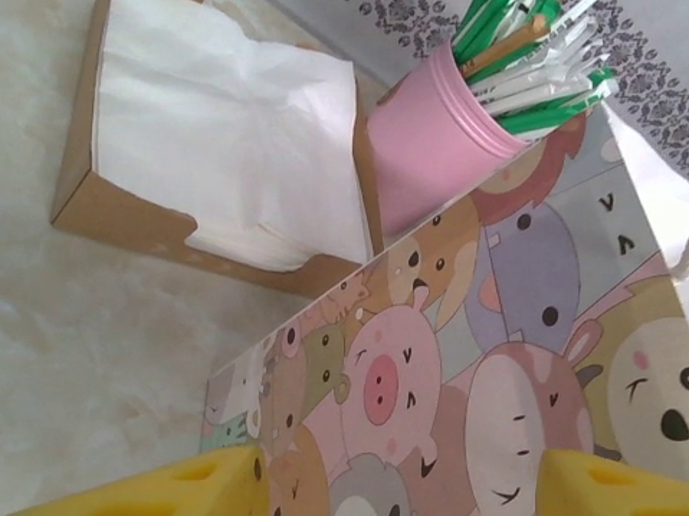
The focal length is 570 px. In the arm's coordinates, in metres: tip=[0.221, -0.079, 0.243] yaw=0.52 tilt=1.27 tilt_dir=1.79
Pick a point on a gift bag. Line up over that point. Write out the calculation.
Gift bag: pixel (521, 328)
Spot straight below the gripper: below the picture
Gap right in the picture ≈ 0.060 m
Gap up in the picture ≈ 0.062 m
Picture right, in the arm's axes = (cos(yaw), sin(yaw)) = (cos(0.52), sin(0.52)) = (0.868, 0.497)
Picture up, in the arm's axes = (-sin(yaw), cos(yaw)) = (-0.497, 0.868)
Move = gap right × picture right + gap up × picture up = 0.060 × (0.868, 0.497) + 0.062 × (-0.497, 0.868) = (0.021, 0.084) m
Goal = tip + move = (0.221, -0.079) + (0.021, 0.084) = (0.242, 0.005) m
Length of the move = √(0.021² + 0.084²) = 0.087 m
Already lined up (within 0.02 m)? 0.087 ≥ 0.02, so no
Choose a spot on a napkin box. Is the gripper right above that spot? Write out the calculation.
Napkin box: pixel (94, 209)
Spot straight below the gripper: below the picture
Gap right in the picture ≈ -0.038 m
Gap up in the picture ≈ 0.183 m
Picture right, in the arm's axes = (cos(yaw), sin(yaw)) = (cos(0.52), sin(0.52)) = (0.868, 0.497)
Picture up, in the arm's axes = (-sin(yaw), cos(yaw)) = (-0.497, 0.868)
Move = gap right × picture right + gap up × picture up = -0.038 × (0.868, 0.497) + 0.183 × (-0.497, 0.868) = (-0.124, 0.140) m
Goal = tip + move = (0.221, -0.079) + (-0.124, 0.140) = (0.097, 0.061) m
Length of the move = √((-0.124)² + 0.140²) = 0.187 m
Lined up (within 0.02 m)? 0.187 ≥ 0.02, so no
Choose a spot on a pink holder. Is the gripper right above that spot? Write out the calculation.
Pink holder: pixel (439, 144)
Spot straight below the gripper: below the picture
Gap right in the picture ≈ 0.149 m
Gap up in the picture ≈ 0.324 m
Picture right, in the arm's axes = (cos(yaw), sin(yaw)) = (cos(0.52), sin(0.52)) = (0.868, 0.497)
Picture up, in the arm's axes = (-sin(yaw), cos(yaw)) = (-0.497, 0.868)
Move = gap right × picture right + gap up × picture up = 0.149 × (0.868, 0.497) + 0.324 × (-0.497, 0.868) = (-0.032, 0.355) m
Goal = tip + move = (0.221, -0.079) + (-0.032, 0.355) = (0.189, 0.276) m
Length of the move = √((-0.032)² + 0.355²) = 0.356 m
Lined up (within 0.02 m)? 0.356 ≥ 0.02, so no
